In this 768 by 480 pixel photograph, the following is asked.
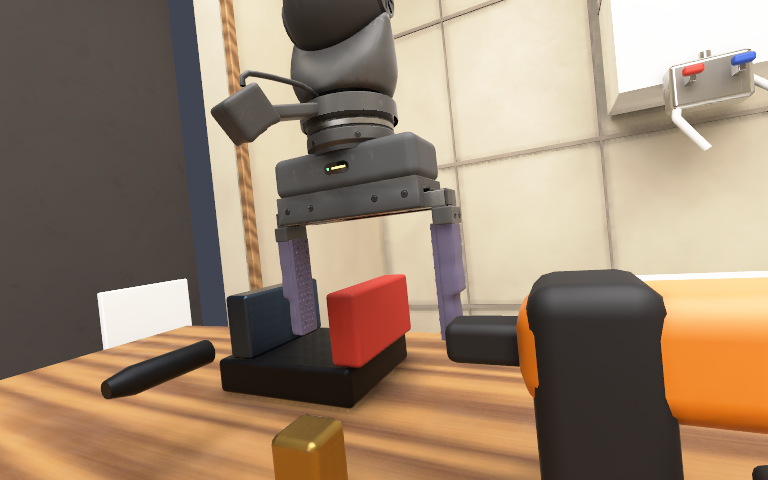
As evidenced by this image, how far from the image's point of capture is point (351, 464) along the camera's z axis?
0.238 m

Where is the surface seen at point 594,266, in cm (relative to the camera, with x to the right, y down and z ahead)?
(83.4, 10.5, 144.3)

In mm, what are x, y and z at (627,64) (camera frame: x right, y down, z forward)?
(749, -540, 1120)

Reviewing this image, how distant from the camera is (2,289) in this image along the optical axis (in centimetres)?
73.0

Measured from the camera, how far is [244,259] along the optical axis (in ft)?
3.382

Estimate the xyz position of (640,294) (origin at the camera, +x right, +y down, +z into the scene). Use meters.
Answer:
(0.093, 0.020, 0.132)

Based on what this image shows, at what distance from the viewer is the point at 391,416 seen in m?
0.295

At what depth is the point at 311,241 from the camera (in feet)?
4.275

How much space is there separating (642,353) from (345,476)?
0.524 feet

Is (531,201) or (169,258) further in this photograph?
(531,201)

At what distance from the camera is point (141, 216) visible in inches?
38.76

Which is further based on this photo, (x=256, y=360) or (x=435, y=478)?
(x=256, y=360)

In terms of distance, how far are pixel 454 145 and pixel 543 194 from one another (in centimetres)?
43.9

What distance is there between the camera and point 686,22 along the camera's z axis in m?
1.054

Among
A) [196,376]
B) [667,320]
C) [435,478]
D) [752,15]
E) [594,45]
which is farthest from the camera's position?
[594,45]

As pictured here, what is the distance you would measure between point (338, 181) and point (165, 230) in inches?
39.20

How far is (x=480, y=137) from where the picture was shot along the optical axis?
160.4 cm

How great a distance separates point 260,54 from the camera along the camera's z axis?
1.149 metres

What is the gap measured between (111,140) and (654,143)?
5.713 ft

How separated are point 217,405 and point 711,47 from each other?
146.6 centimetres

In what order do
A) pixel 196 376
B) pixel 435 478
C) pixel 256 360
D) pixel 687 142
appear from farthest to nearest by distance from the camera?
pixel 687 142
pixel 196 376
pixel 256 360
pixel 435 478

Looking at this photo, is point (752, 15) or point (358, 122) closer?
point (358, 122)

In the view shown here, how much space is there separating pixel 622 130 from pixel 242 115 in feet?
5.176
